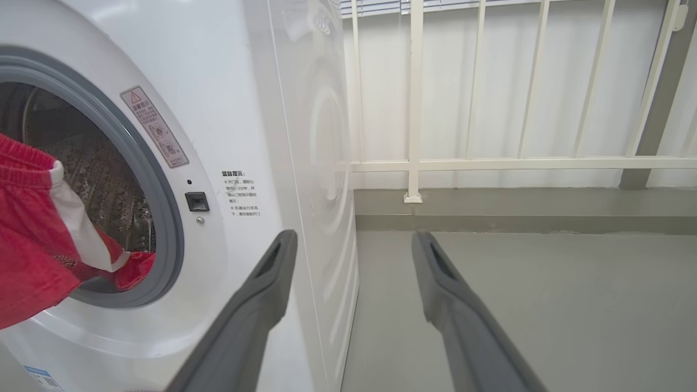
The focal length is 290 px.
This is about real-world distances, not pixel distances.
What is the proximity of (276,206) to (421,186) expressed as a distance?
3.916 feet

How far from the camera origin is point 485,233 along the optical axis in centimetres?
111.6

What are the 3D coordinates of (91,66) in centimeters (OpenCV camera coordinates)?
(-24.3, -12.3, 26.8)

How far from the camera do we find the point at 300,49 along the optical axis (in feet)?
1.102

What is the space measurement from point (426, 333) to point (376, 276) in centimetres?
25.6

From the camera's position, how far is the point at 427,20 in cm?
116.0

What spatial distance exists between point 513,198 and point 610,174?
46.0 cm

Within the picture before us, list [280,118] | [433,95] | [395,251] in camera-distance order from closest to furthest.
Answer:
[280,118] < [395,251] < [433,95]

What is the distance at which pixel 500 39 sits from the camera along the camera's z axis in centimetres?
113.1

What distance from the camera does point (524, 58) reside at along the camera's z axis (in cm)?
113.3

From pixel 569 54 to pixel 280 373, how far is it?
4.542ft

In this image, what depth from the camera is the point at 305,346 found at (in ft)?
1.138

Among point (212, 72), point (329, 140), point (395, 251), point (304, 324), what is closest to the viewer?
point (212, 72)

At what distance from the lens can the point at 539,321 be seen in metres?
0.698

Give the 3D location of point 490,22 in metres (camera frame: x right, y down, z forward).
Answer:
(0.529, -0.652, 1.120)

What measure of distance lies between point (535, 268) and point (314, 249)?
0.827 metres

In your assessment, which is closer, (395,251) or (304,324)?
(304,324)

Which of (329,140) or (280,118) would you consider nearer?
(280,118)

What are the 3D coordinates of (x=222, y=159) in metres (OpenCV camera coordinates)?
(-0.115, -0.033, 0.264)

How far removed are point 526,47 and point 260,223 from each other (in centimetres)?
127.4

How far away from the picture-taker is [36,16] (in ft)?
0.835

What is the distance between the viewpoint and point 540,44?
1009mm

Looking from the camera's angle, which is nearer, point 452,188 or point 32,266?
point 32,266
